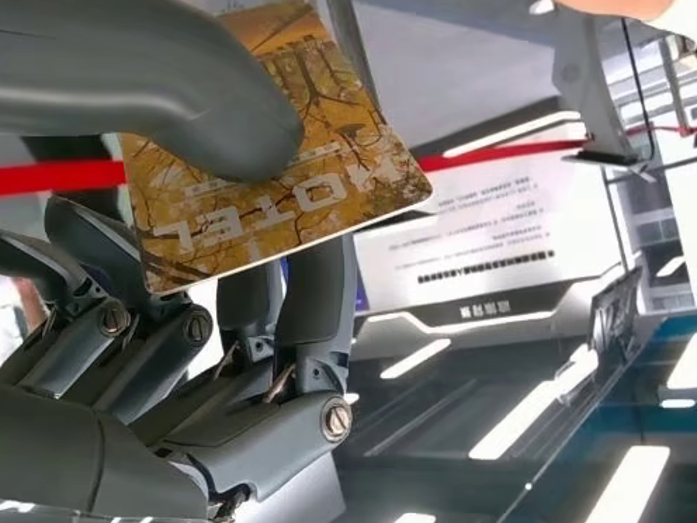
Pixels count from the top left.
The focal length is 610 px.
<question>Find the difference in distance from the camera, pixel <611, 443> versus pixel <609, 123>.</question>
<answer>0.87 meters</answer>
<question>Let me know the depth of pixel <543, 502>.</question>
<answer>3.22 meters</answer>
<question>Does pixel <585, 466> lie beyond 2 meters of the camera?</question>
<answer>yep</answer>
